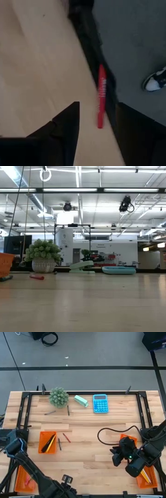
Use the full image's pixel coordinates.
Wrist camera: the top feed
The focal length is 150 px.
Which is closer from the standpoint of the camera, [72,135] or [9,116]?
[72,135]

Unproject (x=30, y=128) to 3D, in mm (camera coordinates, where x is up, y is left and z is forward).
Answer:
(-60, 69, 197)

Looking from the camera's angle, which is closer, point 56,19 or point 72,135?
point 72,135

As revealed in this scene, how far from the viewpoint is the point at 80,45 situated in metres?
0.190

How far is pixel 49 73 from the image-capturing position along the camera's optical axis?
0.629 feet

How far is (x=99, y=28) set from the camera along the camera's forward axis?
0.617ft

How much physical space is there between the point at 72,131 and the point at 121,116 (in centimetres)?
3.3

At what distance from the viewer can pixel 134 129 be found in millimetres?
75

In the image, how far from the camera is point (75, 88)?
195mm

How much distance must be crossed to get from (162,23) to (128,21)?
49mm

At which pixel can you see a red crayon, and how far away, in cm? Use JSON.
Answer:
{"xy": [100, 94], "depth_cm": 19.5}

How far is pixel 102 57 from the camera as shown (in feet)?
0.627

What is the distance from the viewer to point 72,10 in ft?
0.583

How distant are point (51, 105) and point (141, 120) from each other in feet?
0.459

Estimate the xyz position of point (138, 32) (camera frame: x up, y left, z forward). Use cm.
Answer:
(6.5, -7.1, 19.3)

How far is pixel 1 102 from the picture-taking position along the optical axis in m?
0.193

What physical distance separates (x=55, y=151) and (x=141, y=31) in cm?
19.0

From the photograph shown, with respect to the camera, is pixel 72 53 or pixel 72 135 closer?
pixel 72 135

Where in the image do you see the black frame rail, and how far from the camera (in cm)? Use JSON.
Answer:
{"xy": [90, 41], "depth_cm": 18.7}
